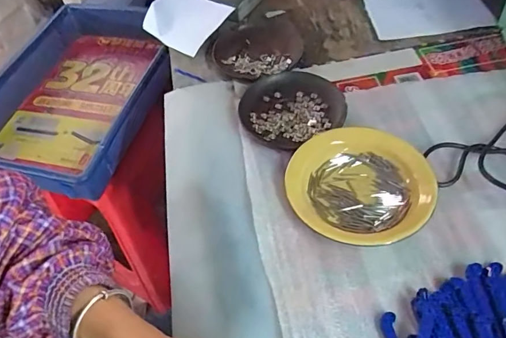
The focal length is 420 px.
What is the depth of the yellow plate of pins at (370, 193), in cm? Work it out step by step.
Edges: (284, 187), (438, 187)
Real size ≈ 14.8 cm
Apparent size = 438 − 284 = 154 px
Distance = focal length × real size / apparent size = 420 × 14.8 / 154 = 40.4 cm
